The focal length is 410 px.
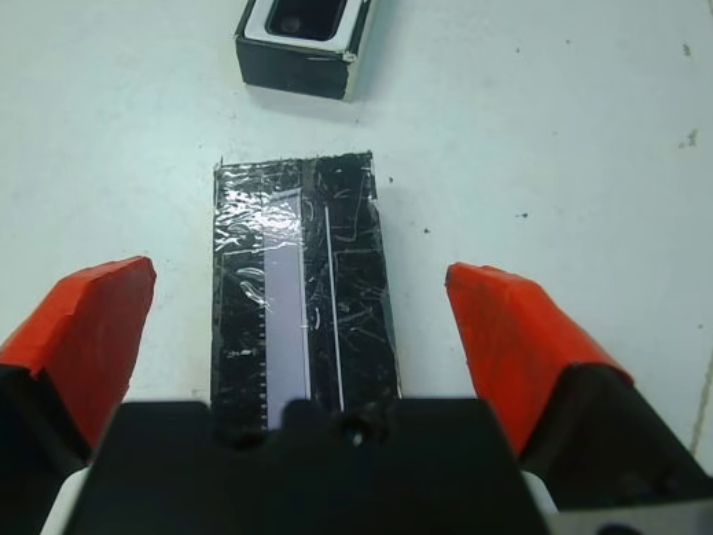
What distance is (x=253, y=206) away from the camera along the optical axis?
0.420 feet

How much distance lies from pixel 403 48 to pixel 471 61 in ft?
0.10

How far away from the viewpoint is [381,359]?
110mm

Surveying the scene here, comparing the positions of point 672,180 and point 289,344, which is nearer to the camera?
point 289,344

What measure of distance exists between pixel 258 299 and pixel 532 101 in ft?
0.47

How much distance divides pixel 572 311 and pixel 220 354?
0.12 m

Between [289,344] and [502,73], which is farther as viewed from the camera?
[502,73]

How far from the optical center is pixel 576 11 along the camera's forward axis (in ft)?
0.68

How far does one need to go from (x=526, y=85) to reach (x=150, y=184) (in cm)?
16.1

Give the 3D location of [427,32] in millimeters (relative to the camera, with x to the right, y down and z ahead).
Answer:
(31, -103, 200)

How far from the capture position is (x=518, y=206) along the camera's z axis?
16.7 centimetres

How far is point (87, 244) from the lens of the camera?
0.15 meters

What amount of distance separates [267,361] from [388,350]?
3.3cm

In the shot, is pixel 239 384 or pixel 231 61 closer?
pixel 239 384

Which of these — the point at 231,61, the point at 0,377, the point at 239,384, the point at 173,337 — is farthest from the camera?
the point at 231,61

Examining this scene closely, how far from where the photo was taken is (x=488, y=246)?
160 mm

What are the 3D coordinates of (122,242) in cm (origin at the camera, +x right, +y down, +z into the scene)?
(-9.1, -1.0, 15.3)

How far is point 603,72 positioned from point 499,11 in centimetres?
5.3

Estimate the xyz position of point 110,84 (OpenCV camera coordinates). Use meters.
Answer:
(-0.110, -0.082, 0.182)

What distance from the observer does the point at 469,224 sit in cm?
16.3

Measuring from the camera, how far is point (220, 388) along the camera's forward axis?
10.6 cm

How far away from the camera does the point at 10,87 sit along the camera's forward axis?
0.18 metres

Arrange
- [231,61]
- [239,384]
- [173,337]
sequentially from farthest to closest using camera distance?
[231,61], [173,337], [239,384]
